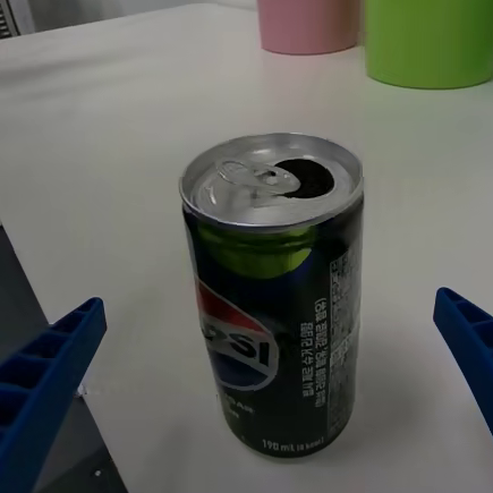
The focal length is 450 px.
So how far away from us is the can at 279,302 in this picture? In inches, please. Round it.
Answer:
5 in.
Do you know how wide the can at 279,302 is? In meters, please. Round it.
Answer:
0.05 m.
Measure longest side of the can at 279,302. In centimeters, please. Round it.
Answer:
11 cm.
